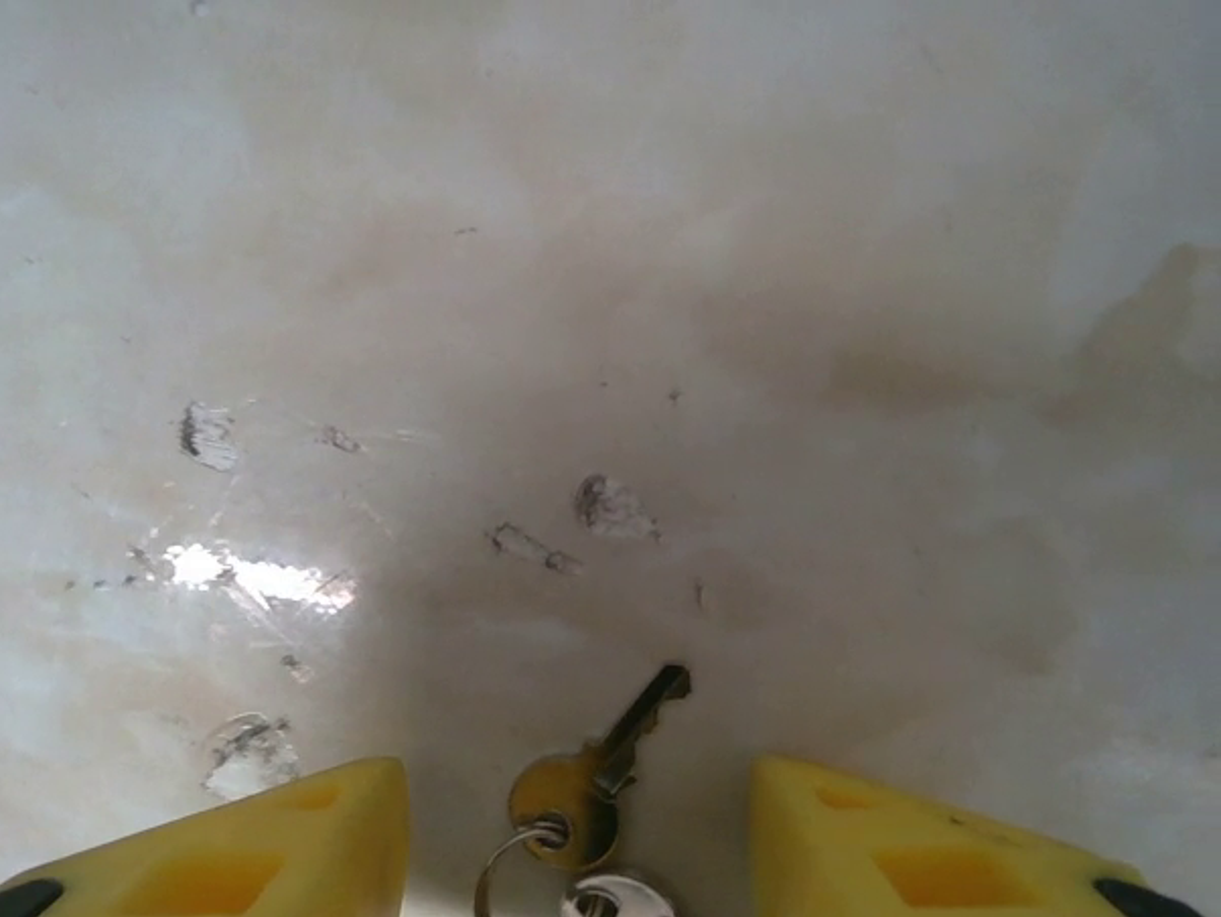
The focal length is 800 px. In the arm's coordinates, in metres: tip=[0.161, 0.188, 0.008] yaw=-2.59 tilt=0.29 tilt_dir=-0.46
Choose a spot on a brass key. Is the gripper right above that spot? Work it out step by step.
Brass key: at (568, 790)
Going straight down, the gripper lands at: (580, 787)
Gap right in the image ≈ -0.001 m
Gap up in the image ≈ 0.000 m
Image right, in the arm's axes = (cos(yaw), sin(yaw)) = (cos(-2.59), sin(-2.59)) = (-0.852, -0.524)
Image up, in the arm's axes = (-sin(yaw), cos(yaw)) = (0.524, -0.852)
Move = gap right × image right + gap up × image up = -0.001 × (-0.852, -0.524) + 0.000 × (0.524, -0.852) = (0.001, 0.001) m
New position = tip + move = (0.161, 0.188) + (0.001, 0.001) = (0.162, 0.189) m
Length of the move = √(0.001² + 0.001²) = 0.001 m
Lined up (within 0.02 m)? 0.001 < 0.02, so yes
